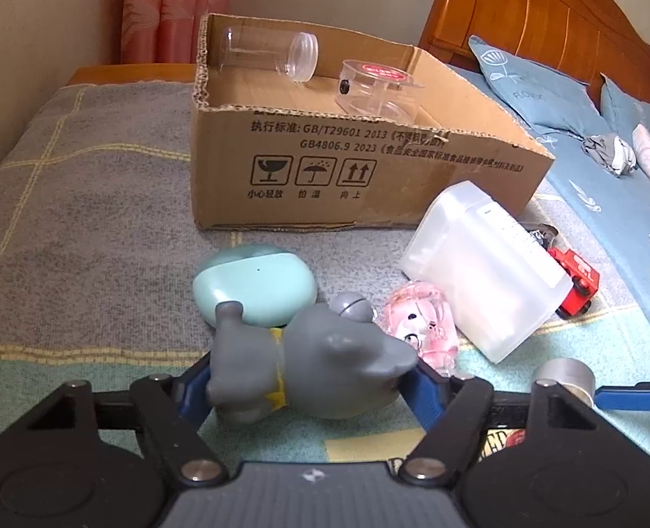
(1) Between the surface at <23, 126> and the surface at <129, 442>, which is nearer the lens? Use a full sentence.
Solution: Weighing the surface at <129, 442> against the surface at <23, 126> for camera distance, the nearer is the surface at <129, 442>.
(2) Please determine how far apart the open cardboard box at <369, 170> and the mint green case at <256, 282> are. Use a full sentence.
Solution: Between the open cardboard box at <369, 170> and the mint green case at <256, 282>, the distance is 9.1 centimetres.
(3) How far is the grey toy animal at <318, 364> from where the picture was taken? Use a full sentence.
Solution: Seen from the camera, the grey toy animal at <318, 364> lies at a depth of 12.0 centimetres.
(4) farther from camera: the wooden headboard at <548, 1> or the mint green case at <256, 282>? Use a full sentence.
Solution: Given the wooden headboard at <548, 1> and the mint green case at <256, 282>, the farther one from the lens is the wooden headboard.
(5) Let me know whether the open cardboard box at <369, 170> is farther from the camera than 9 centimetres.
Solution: yes
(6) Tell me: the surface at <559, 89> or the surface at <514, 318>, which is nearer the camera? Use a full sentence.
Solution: For the surface at <559, 89> versus the surface at <514, 318>, closer to the camera is the surface at <514, 318>.
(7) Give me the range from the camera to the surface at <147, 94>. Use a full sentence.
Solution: The surface at <147, 94> has a depth from the camera of 30.0 centimetres.
